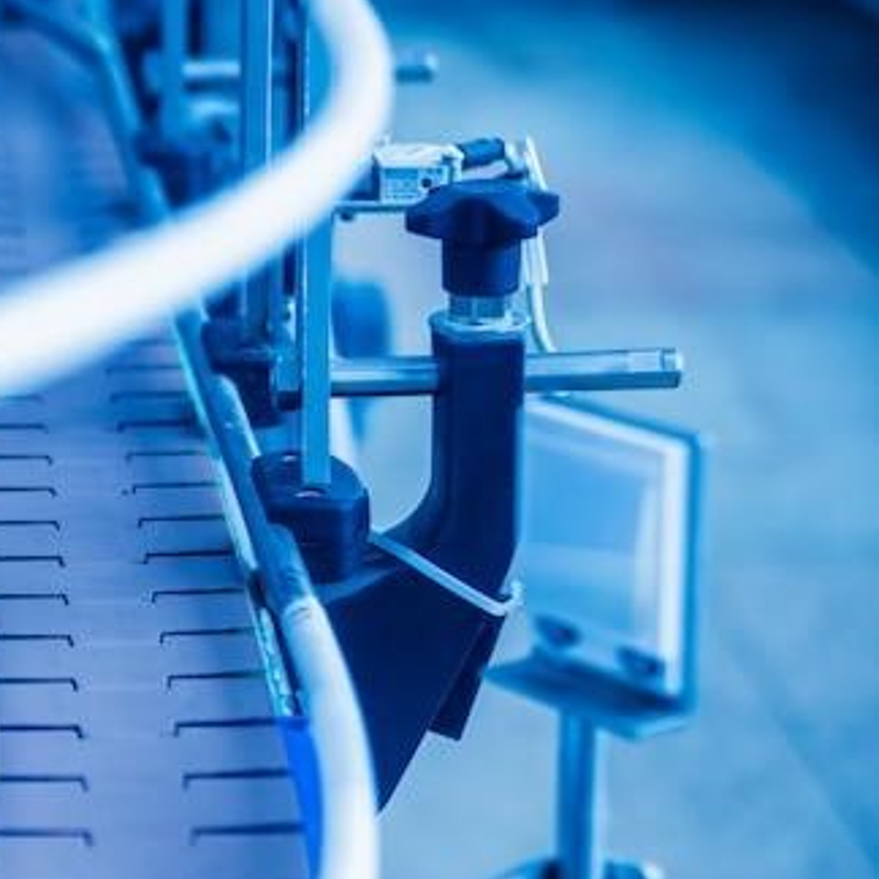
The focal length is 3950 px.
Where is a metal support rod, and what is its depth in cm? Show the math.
Pixel: (313, 294)
Opposite edges: (307, 23), (318, 484)
Span in the image = √((318 - 307)² + (484 - 23)²) = 461 px
Actual span ≈ 17.0 cm
Distance = focal length × actual span / span in the image = 3950 × 17.0 / 461 = 145.7 cm
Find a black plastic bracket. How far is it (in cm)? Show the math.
Pixel: (457, 538)
Opposite edges: (381, 793), (500, 337)
Span in the image = √((500 - 381)² + (793 - 337)²) = 471 px
Actual span ≈ 17.9 cm
Distance = focal length × actual span / span in the image = 3950 × 17.9 / 471 = 150.1 cm
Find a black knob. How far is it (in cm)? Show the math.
Pixel: (481, 231)
Opposite edges: (443, 248), (560, 196)
Span in the image = √((560 - 443)² + (248 - 196)²) = 128 px
Actual span ≈ 4.8 cm
Distance = focal length × actual span / span in the image = 3950 × 4.8 / 128 = 148.1 cm
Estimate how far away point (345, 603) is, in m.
1.47
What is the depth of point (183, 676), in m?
1.45
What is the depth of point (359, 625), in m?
1.48
